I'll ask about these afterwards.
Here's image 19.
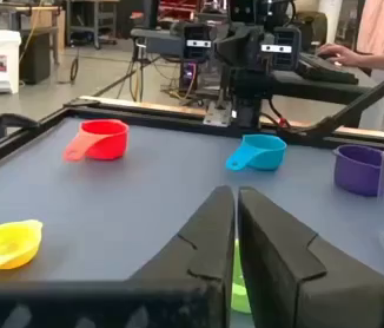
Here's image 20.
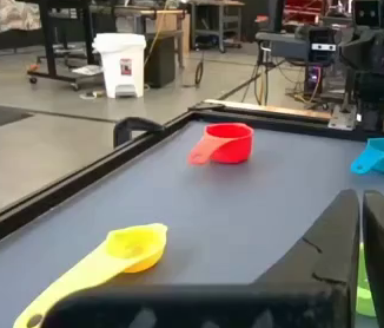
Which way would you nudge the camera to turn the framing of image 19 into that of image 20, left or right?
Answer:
Left.
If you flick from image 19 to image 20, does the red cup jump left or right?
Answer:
Right.
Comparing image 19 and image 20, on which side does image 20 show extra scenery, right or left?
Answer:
Left.
